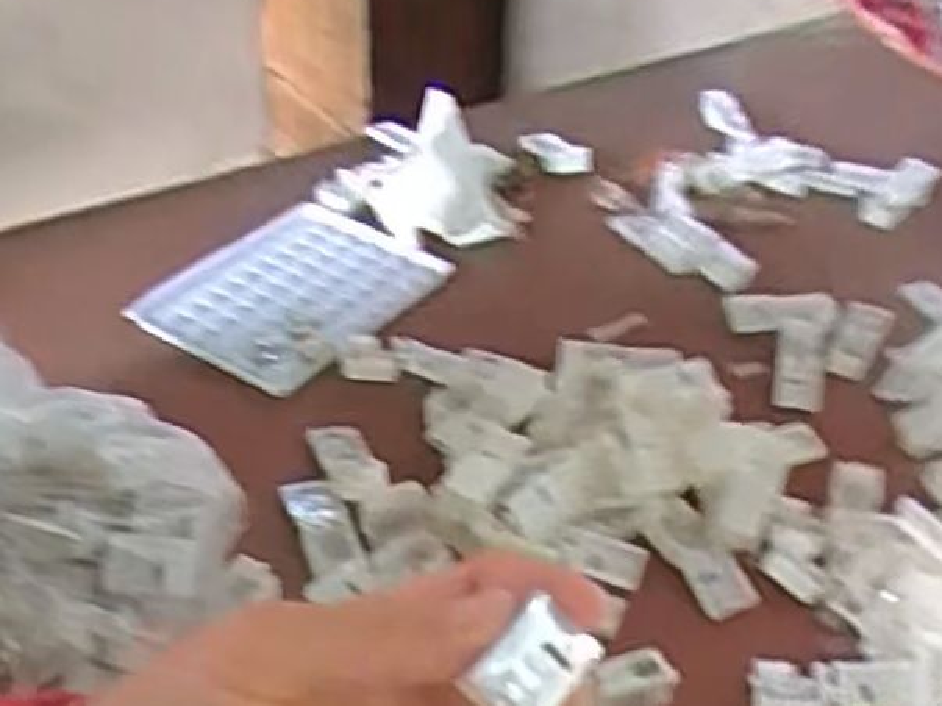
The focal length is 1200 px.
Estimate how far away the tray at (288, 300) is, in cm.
57.4
